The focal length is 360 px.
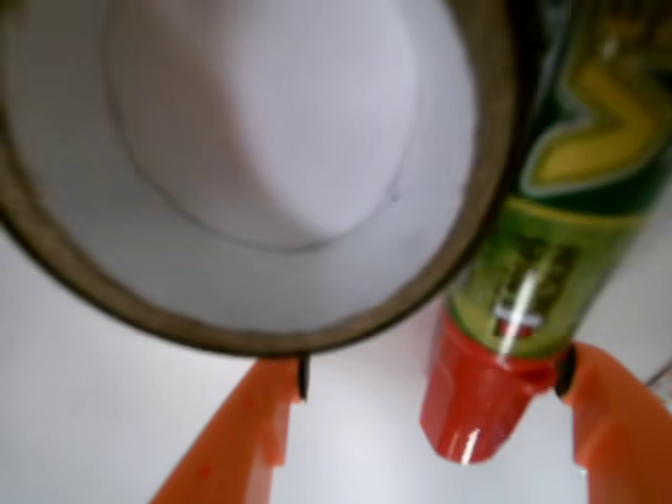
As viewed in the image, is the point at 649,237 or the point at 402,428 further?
the point at 402,428

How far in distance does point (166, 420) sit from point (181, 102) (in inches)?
2.67

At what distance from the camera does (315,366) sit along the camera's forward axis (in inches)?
2.92

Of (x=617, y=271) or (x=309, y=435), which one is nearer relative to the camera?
(x=617, y=271)

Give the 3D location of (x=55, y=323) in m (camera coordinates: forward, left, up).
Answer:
(0.060, 0.049, -0.011)

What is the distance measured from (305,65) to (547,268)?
36 millimetres

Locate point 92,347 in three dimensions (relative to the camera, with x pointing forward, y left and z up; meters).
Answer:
(0.064, 0.045, -0.016)

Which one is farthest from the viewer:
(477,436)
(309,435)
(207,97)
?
(309,435)

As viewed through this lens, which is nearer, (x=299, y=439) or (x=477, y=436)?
(x=477, y=436)

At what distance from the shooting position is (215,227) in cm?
5.3

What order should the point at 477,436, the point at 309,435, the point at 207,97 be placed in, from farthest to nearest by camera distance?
1. the point at 309,435
2. the point at 477,436
3. the point at 207,97

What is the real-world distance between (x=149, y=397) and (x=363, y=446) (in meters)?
0.05

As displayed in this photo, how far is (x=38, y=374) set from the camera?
6.7cm

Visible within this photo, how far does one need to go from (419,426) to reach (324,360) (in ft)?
0.12

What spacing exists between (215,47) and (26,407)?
0.264 feet

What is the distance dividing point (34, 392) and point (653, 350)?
13.4cm

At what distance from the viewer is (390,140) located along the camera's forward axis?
0.05 m

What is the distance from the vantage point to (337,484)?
10.5 cm

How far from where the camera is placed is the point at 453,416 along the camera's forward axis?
0.212 ft

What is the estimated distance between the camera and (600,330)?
77mm

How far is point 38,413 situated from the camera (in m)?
0.07

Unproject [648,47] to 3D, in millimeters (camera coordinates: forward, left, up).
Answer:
(27, -23, 16)

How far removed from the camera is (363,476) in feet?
0.34
